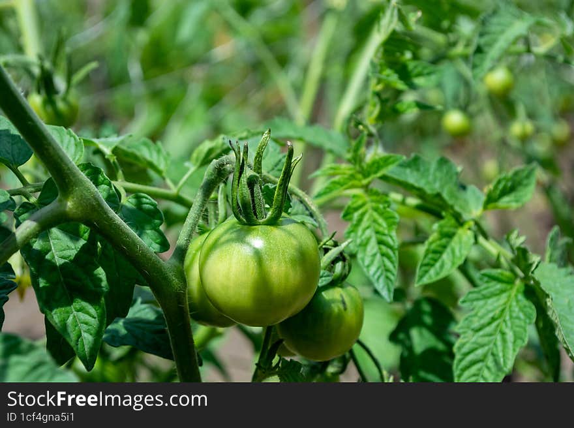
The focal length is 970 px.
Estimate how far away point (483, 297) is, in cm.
59.4
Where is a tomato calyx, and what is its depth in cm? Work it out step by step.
Location: (254, 184)
Edge pixels: (253, 225), (268, 129)
Size in pixels = sqrt((268 - 253)**2 + (225 - 129)**2) = 97 px
Physical size ~ 4.7 cm
Depth = focal length * physical size / size in pixels = 970 * 4.7 / 97 = 47.0 cm
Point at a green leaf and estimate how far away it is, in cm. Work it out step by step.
Location: (68, 283)
Edge pixels: (40, 194), (94, 363)
Size in pixels = sqrt((94 - 40)**2 + (363 - 194)**2) = 177 px
Physical size ~ 8.6 cm
Depth = focal length * physical size / size in pixels = 970 * 8.6 / 177 = 47.1 cm
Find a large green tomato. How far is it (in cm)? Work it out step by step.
Location: (259, 271)
Edge pixels: (199, 273), (319, 267)
Size in pixels = sqrt((319 - 199)**2 + (273 - 267)**2) = 120 px
Physical size ~ 5.8 cm
Depth = focal length * physical size / size in pixels = 970 * 5.8 / 120 = 46.9 cm
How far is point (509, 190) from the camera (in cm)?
66.8
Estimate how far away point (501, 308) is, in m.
0.59
